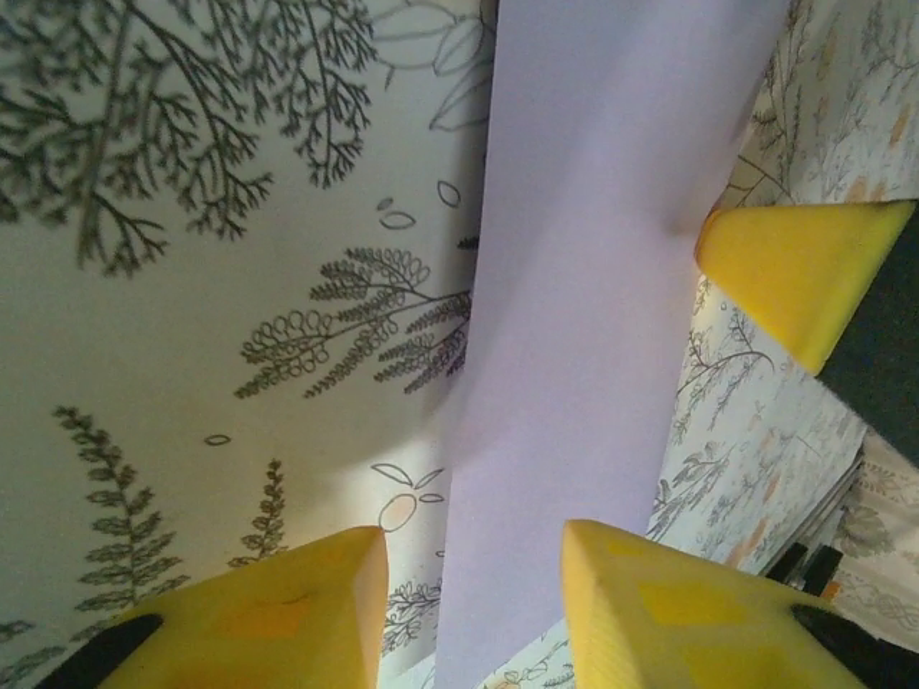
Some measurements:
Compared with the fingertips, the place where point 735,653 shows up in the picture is lower.
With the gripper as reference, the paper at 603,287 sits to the right.
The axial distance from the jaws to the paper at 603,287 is 5.1 centimetres.
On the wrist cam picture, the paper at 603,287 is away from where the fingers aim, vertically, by 2.8 centimetres up.
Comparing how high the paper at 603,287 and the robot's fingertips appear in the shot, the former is higher.
